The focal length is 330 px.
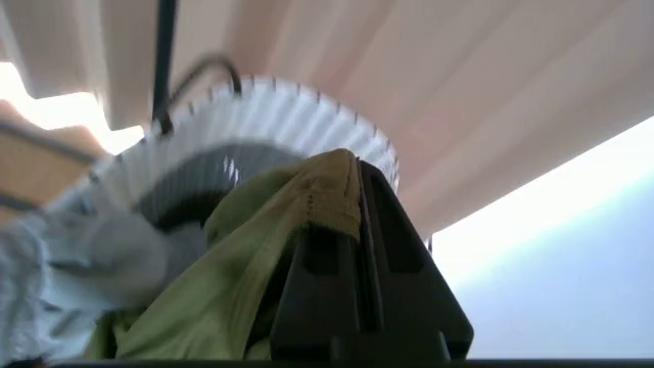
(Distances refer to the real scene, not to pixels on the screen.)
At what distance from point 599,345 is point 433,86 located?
57.1 centimetres

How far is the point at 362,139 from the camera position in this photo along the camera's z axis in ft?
2.007

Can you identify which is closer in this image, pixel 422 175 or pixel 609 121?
pixel 609 121

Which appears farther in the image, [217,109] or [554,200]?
[554,200]

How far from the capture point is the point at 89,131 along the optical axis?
30.47 inches

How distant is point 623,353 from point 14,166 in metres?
1.218

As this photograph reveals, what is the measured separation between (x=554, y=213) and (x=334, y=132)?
0.525 m

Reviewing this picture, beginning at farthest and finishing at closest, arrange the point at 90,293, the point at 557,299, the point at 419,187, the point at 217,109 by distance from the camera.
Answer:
the point at 419,187 > the point at 557,299 > the point at 217,109 > the point at 90,293

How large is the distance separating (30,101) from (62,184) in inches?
8.57

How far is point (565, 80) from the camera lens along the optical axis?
58.8cm

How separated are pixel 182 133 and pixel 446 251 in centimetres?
81.3

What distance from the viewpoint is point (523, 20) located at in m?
0.550

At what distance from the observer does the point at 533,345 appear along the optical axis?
0.705 metres

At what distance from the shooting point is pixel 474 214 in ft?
2.916

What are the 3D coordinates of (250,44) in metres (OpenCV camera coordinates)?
(-0.150, -0.284, 0.666)

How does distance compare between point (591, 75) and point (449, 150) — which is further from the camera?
point (449, 150)

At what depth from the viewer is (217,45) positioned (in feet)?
2.239

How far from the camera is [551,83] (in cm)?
60.5

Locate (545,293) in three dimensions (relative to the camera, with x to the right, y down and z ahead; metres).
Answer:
(0.472, 0.232, 0.708)

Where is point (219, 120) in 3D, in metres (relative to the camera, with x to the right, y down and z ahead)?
(-0.164, -0.102, 0.515)

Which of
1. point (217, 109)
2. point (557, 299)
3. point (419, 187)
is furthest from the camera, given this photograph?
point (419, 187)

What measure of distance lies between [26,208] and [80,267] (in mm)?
543

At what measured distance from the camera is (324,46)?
65.8 cm
